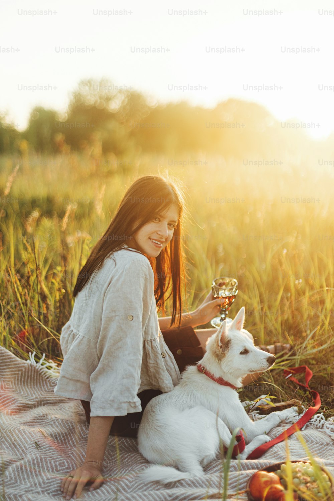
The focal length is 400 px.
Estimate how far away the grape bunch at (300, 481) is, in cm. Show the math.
Endpoints: (280, 481), (331, 481)
True span ≈ 22.2 cm
Span in pixels = 331 - 280 = 51 px
Depth = focal length · true span / span in pixels = 400 · 22.2 / 51 = 174.1 cm
